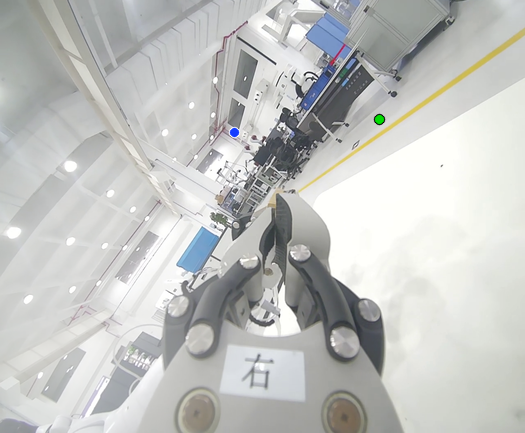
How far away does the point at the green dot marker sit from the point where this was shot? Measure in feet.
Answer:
about 7.4 ft
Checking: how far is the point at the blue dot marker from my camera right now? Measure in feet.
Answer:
about 20.4 ft
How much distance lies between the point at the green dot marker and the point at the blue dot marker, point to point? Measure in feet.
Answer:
about 15.7 ft
